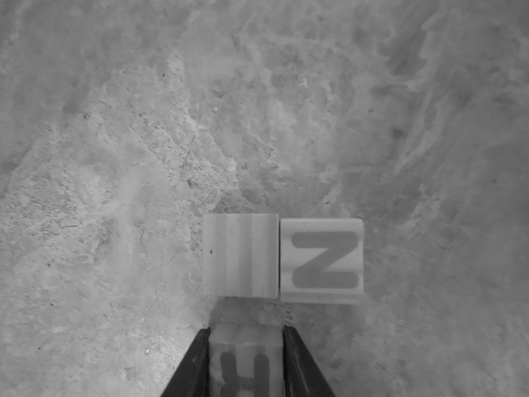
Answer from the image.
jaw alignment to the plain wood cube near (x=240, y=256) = 0 centimeters left, then 4 centimeters up
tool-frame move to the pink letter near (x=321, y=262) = 3 centimeters right, then 4 centimeters up, then 0 centimeters forward
